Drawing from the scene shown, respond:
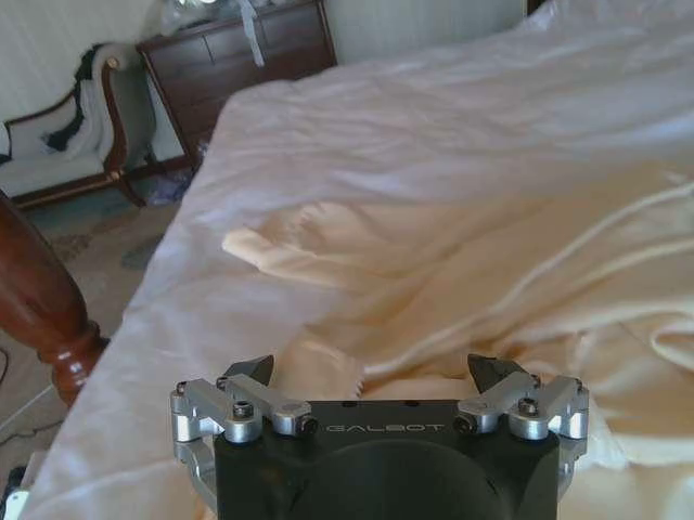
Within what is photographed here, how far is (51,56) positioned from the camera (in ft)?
9.514

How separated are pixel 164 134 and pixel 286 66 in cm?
116.6

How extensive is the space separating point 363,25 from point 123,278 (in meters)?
2.469

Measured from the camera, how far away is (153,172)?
10.882 feet

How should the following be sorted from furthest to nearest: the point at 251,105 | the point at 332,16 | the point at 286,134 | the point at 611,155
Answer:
1. the point at 332,16
2. the point at 251,105
3. the point at 286,134
4. the point at 611,155

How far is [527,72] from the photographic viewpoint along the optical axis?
880 mm

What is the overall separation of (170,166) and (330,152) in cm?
305.9

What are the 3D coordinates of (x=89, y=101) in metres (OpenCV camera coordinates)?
(-1.522, -0.965, 2.479)

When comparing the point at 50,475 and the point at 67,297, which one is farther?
the point at 67,297

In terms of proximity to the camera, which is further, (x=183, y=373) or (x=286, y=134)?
(x=286, y=134)

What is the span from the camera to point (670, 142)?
1.597 feet

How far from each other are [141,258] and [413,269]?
2.018 metres

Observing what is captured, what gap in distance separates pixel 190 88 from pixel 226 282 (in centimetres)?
273.8

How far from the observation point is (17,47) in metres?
2.847

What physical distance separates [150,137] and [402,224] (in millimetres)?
3122

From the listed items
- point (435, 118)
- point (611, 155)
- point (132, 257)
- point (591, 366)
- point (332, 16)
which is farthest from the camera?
point (332, 16)

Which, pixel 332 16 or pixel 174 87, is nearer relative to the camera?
pixel 174 87

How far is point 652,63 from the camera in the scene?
69.2 cm

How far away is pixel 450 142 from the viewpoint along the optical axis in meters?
0.590

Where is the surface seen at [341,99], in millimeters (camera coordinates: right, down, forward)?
(-21, -412, 1054)

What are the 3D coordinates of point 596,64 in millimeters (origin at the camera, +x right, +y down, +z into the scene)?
(461, -375, 789)

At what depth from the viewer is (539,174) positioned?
1.581 feet

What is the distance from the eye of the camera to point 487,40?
53.62 inches
